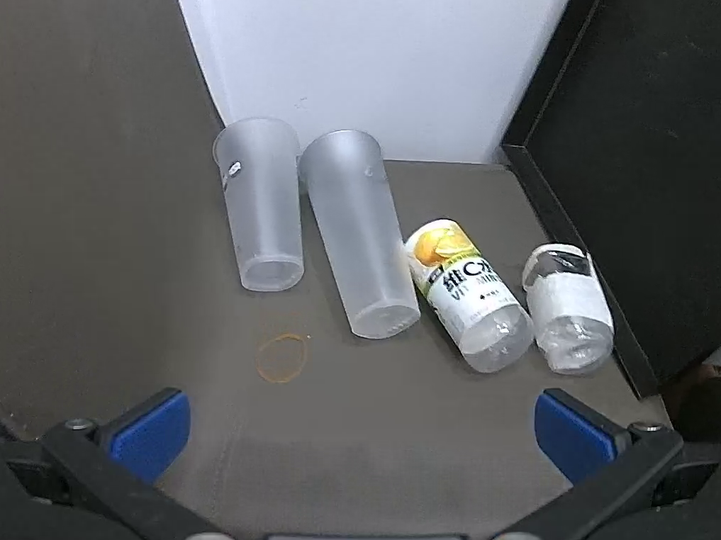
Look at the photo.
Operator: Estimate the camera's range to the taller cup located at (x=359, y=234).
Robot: 442 millimeters, roughly.
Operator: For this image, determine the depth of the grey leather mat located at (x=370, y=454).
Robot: Around 359 millimeters.
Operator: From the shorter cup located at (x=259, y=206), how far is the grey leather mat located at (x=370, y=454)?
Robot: Just about 221 millimeters.
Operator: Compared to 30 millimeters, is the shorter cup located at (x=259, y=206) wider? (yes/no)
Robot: Yes
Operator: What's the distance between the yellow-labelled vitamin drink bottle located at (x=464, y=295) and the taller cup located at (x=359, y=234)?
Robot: That's roughly 101 millimeters.
